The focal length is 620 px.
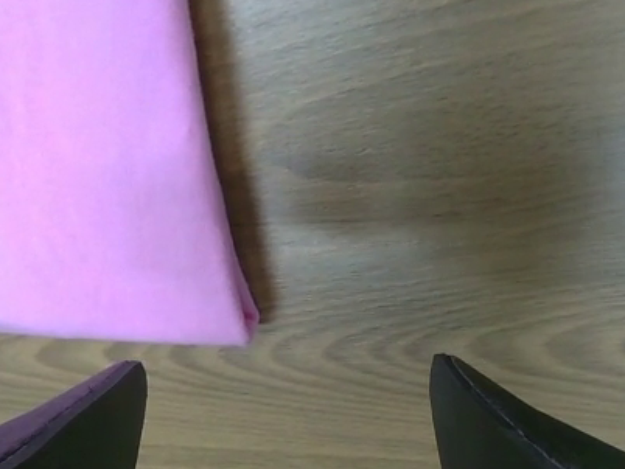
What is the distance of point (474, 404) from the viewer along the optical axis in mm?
110

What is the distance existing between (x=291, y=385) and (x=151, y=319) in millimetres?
53

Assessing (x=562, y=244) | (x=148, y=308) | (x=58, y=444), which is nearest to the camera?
(x=58, y=444)

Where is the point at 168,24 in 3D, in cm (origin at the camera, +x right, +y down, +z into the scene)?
(-3.8, -5.5, 16.5)

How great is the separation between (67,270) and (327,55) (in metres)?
0.119

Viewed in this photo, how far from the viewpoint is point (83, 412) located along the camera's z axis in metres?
0.106

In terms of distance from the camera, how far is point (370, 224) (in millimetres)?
178

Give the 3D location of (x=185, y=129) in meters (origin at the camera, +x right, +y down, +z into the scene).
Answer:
(-0.035, -0.029, 0.174)

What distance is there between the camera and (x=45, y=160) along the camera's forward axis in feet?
0.652

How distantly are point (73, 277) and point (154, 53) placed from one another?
8.8 cm

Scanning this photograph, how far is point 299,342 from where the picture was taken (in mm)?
202

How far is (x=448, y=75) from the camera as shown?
156mm

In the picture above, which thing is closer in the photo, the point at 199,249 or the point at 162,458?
the point at 199,249

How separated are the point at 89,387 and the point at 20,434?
0.025m

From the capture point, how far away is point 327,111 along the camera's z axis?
6.67 inches

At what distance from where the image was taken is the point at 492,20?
5.85 inches

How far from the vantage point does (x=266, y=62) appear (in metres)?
0.170

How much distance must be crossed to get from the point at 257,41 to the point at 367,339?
0.307ft

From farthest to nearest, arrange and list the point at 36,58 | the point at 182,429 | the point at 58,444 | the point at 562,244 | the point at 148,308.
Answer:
1. the point at 182,429
2. the point at 148,308
3. the point at 36,58
4. the point at 562,244
5. the point at 58,444

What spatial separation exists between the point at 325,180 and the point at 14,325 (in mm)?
137

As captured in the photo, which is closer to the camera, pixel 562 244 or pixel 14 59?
pixel 562 244

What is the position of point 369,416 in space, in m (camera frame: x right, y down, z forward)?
(0.019, 0.062, 0.205)

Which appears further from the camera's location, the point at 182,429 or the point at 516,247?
the point at 182,429
